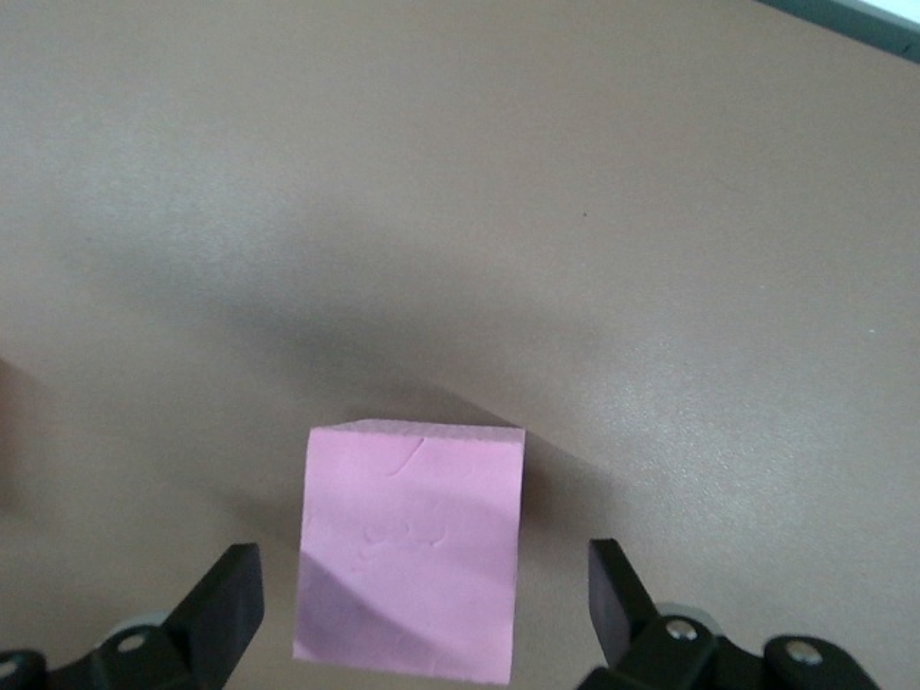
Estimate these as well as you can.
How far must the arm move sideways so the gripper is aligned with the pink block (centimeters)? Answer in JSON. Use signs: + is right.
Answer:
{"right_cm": -0.5}
